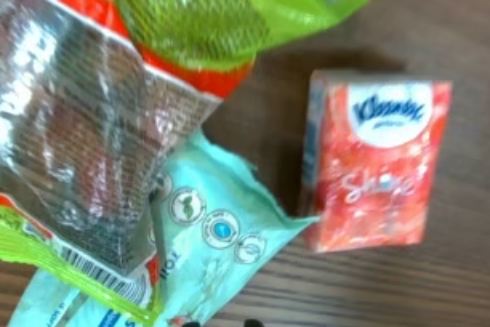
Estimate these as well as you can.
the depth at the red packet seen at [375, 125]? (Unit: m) ~0.198 meters
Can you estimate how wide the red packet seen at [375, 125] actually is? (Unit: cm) ~5.3 centimeters
